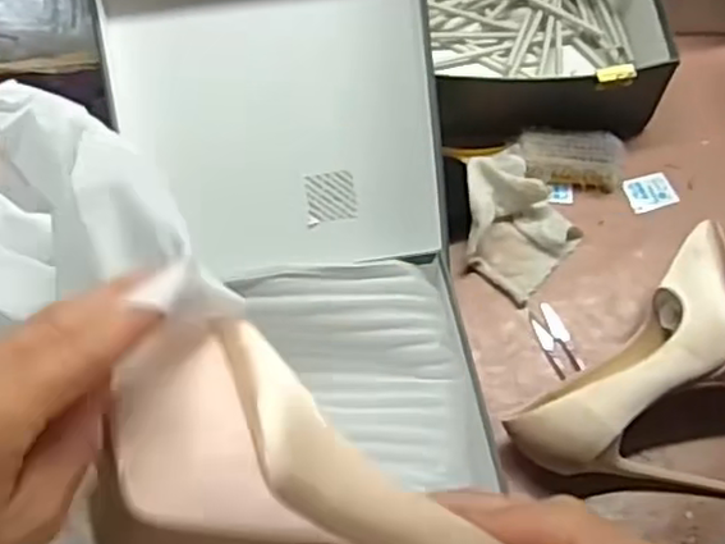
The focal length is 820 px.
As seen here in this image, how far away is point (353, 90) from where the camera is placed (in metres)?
0.668

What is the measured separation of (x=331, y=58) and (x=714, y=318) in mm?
358

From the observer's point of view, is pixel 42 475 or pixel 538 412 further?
pixel 538 412

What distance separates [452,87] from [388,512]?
568 millimetres

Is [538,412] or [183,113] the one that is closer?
[538,412]

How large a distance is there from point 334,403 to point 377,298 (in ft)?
0.278

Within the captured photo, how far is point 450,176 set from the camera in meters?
0.724

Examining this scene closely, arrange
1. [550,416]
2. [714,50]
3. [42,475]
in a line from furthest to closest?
1. [714,50]
2. [550,416]
3. [42,475]

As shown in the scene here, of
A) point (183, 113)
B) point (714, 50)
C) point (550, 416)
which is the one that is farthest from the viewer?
point (714, 50)

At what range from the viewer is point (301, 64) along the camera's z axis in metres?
0.667

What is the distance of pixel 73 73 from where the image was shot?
0.640m

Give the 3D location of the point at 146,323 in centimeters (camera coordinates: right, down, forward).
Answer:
(-7.3, 1.7, 28.2)

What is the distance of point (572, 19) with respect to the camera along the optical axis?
2.748 ft

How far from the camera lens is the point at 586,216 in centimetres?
76.0

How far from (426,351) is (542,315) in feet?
0.524

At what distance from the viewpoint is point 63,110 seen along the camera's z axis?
0.479m

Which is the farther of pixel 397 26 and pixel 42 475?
pixel 397 26

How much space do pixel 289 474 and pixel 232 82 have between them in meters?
0.430

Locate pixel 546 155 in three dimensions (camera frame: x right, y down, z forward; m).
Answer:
(0.166, -0.105, 0.739)

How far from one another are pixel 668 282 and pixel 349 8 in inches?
13.15

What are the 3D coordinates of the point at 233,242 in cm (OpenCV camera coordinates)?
(-10.8, -2.5, 69.4)

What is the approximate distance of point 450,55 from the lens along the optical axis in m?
0.827

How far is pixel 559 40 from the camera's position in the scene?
0.822 m
